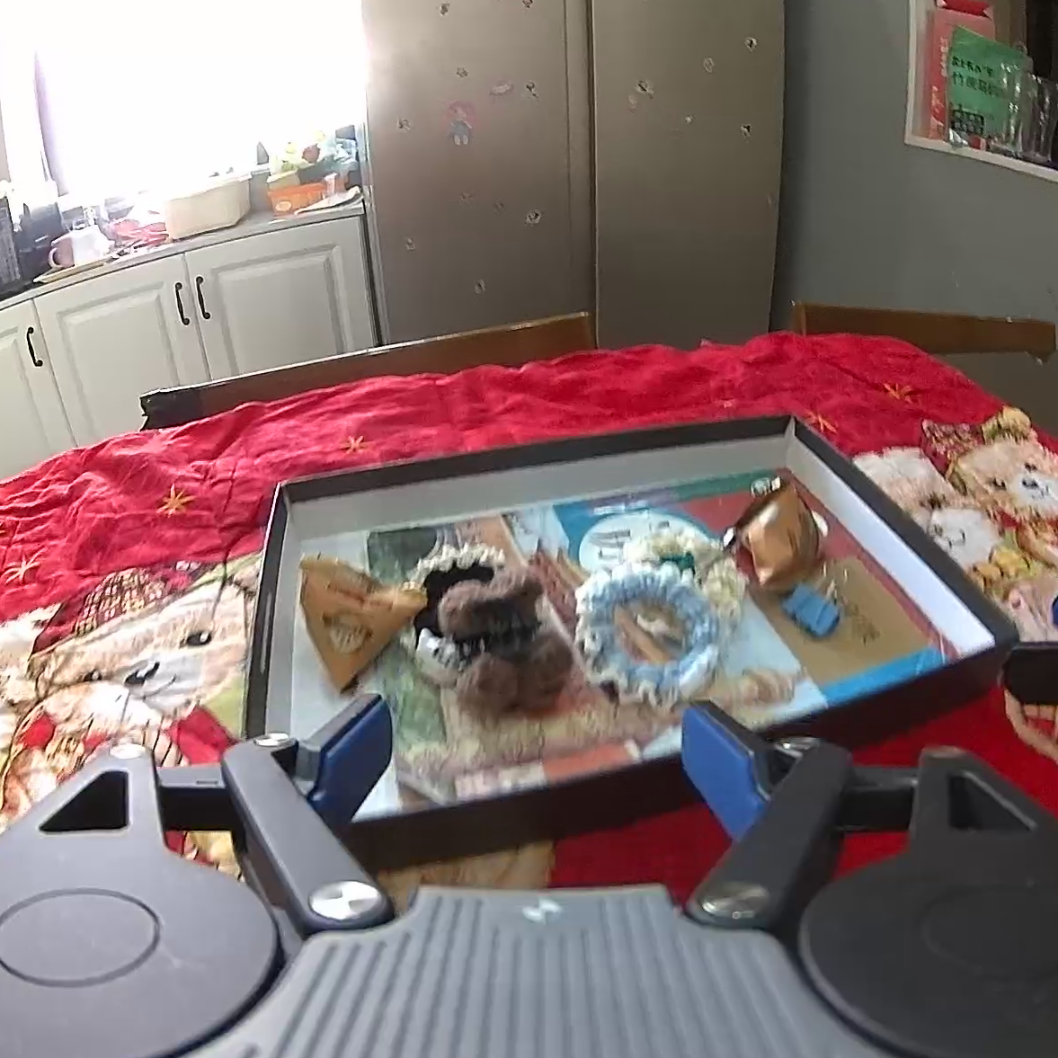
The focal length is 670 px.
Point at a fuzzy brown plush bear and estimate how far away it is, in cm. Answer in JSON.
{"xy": [502, 637], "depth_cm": 25.5}
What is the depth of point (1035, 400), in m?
0.554
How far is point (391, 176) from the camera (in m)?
1.103
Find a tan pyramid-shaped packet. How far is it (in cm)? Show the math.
Location: (349, 617)
Opposite edges: (300, 568), (387, 645)
Span in pixels = √((387 − 300)² + (645 − 568)²) = 116 px
Actual span ≈ 5.1 cm
Distance = focal length × actual span / span in pixels = 670 × 5.1 / 116 = 29.5 cm
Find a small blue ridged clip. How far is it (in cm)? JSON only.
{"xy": [811, 610], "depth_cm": 29.5}
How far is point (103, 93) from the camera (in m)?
1.322
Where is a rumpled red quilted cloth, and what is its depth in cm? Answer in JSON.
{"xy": [461, 408], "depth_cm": 48.8}
